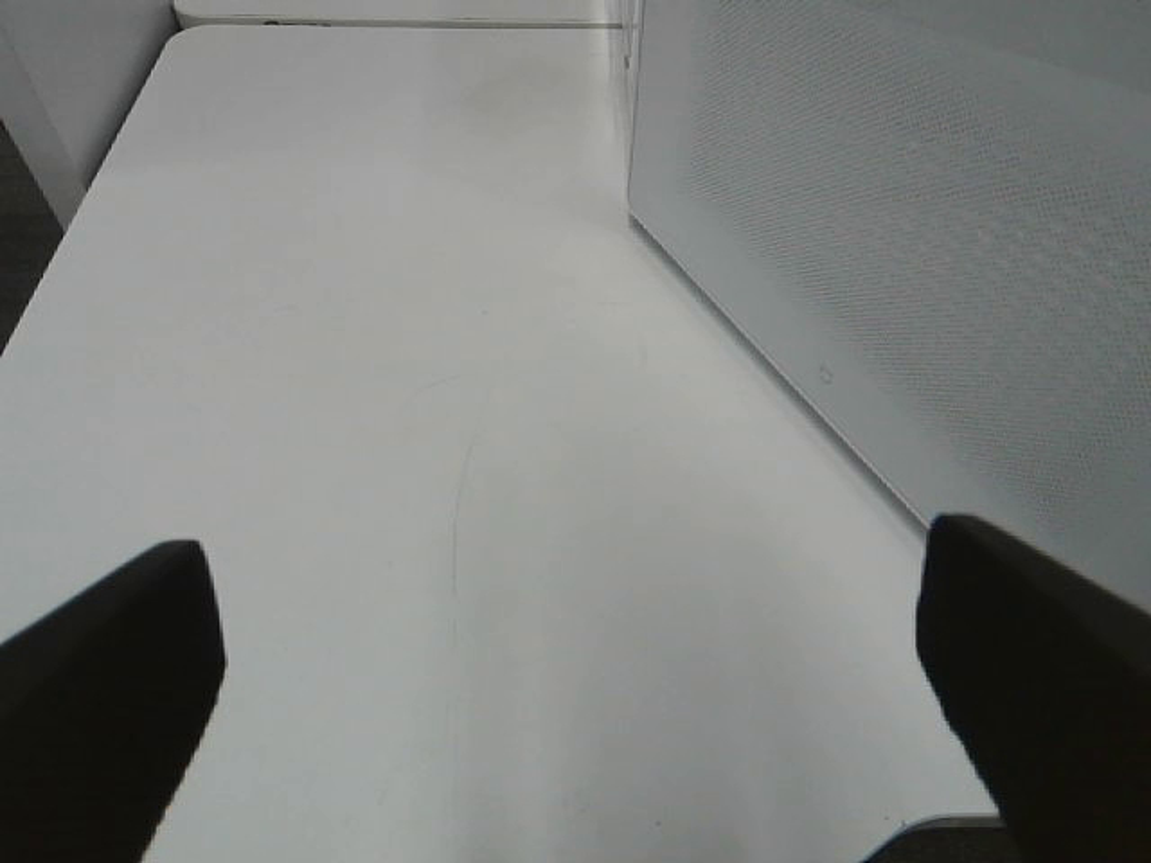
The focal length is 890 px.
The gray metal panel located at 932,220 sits 33.9 centimetres from the camera.
